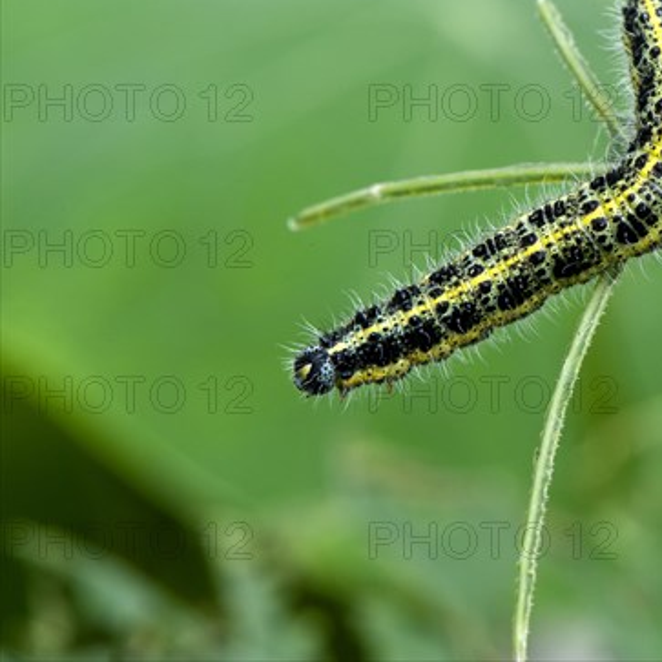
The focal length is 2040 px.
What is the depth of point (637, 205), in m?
0.142
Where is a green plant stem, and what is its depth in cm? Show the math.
Pixel: (442, 188)
Edges: (289, 221), (602, 166)
Span in the image = √((602 − 289)² + (221 − 166)²) = 318 px
Actual span ≈ 2.0 cm
Distance from the camera = focal length × actual span / span in the image = 2040 × 2.0 / 318 = 12.8 cm
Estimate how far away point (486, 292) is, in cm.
14.6
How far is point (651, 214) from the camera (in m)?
0.140
